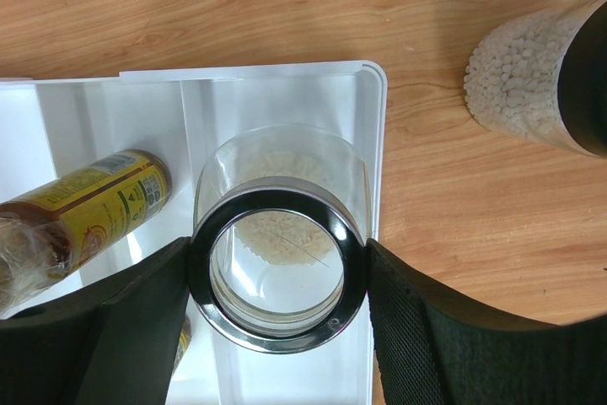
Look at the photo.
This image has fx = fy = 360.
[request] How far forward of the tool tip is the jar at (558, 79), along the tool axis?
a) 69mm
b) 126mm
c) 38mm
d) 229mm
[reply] c) 38mm
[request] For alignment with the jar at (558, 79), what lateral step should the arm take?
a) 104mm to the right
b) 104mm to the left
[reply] a) 104mm to the right
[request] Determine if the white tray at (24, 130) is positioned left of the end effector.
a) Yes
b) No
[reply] a) Yes
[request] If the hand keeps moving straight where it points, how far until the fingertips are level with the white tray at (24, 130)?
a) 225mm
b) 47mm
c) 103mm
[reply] c) 103mm
